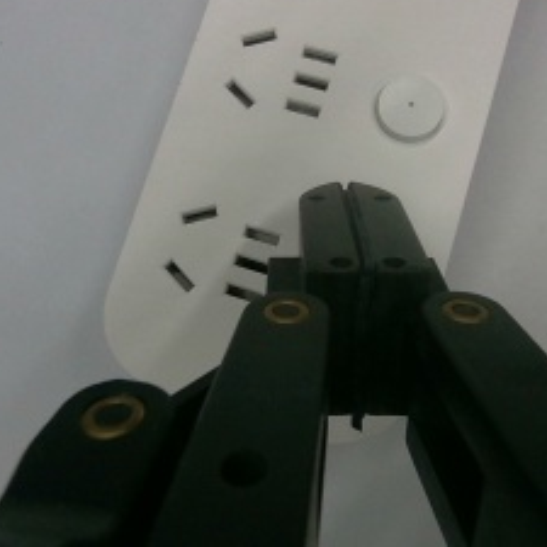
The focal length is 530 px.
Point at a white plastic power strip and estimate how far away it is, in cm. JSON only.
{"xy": [336, 91], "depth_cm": 11.6}
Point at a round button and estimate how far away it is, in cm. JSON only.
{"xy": [409, 100], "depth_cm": 11.4}
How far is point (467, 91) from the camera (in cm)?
11.5
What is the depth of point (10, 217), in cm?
14.9
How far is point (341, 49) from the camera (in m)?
0.118
